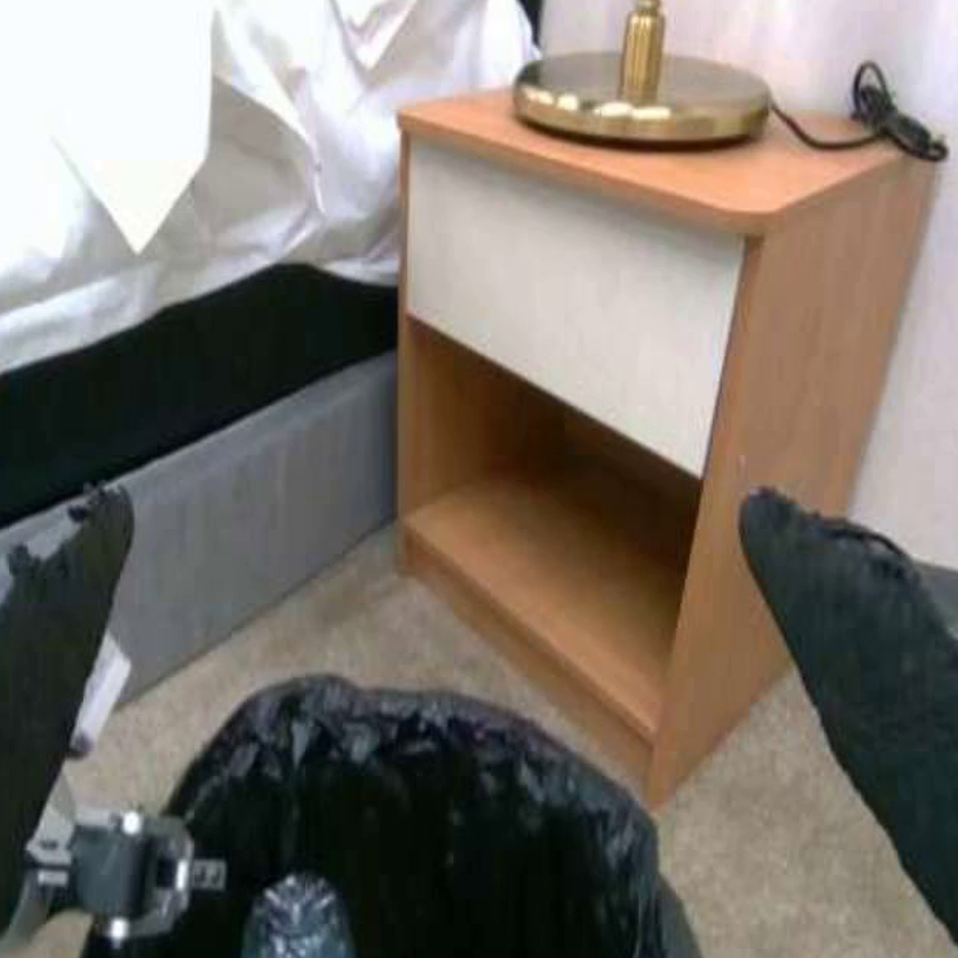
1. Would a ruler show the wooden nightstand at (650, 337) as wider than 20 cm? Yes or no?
yes
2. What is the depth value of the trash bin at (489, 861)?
42.1 cm
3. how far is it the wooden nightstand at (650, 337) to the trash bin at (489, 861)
35.1 cm
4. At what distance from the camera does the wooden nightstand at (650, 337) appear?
60.8 cm
